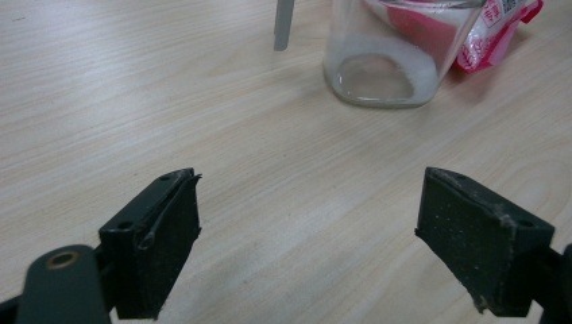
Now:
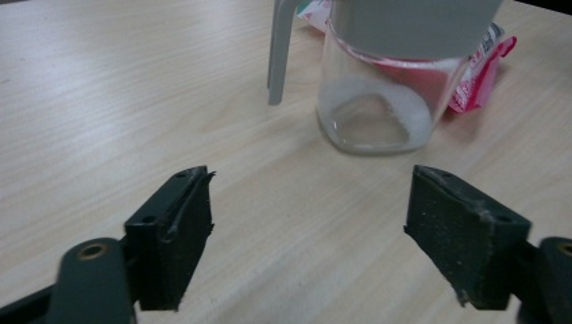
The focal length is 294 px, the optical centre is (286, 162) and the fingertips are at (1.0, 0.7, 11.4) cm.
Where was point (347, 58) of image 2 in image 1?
[357, 14]
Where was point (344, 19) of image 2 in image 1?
out of view
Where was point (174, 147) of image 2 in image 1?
[179, 88]
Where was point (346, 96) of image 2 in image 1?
[353, 51]
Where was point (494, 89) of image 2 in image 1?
[511, 55]
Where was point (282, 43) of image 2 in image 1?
out of view
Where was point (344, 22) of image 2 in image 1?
out of view
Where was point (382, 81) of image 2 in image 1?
[392, 40]
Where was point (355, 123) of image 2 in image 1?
[361, 77]
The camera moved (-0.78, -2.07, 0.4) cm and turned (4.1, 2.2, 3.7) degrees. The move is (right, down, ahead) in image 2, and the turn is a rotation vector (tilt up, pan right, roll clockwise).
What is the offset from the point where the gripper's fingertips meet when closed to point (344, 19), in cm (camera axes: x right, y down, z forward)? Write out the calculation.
In image 1: out of view, so can't triangulate
Depth by eye ≈ 15.5 cm
Right of the camera = (x - centre x) × depth / focal length = (344 - 286) × 15.5 / 294 = 3.1 cm
Down from the camera = (y - centre y) × depth / focal length = (19 - 162) × 15.5 / 294 = -7.5 cm
From the fingertips = (right, down, depth) - fingertips = (3.1, -7.5, 15.5) - (1.0, 0.7, 11.4) = (2.1, -8.2, 4.1) cm
If I closed now, would that point be between the fingertips? no
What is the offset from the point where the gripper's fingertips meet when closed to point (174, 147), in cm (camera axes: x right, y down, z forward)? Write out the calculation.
In image 1: (179, 88)
Lens distortion: small
Corrected for the turn = (179, 88) rotated by (-4.1, -2.2, -3.7) degrees = (164, 116)
Shift in y = 116 - 147 = -31 px
Pixels from centre = 116 - 162 = -46 px
Depth = (focal length × move down - pixels from centre × move ahead) / shift = (294 × (-2.07) - (-46) × 0.4) / (-31) = (-608.58 - (-18.4)) / (-31) = -590.18 / (-31) = 19.0 cm
Right of the camera = (x - centre x) × depth / focal length = (174 - 286) × 19.0 / 294 = -7.2 cm
Down from the camera = (y - centre y) × depth / focal length = (147 - 162) × 19.0 / 294 = -1.0 cm
From the fingertips = (right, down, depth) - fingertips = (-7.2, -1.0, 19.0) - (1.0, 0.7, 11.4) = (-8.2, -1.7, 7.6) cm
If I closed now, would that point be between the fingertips? no
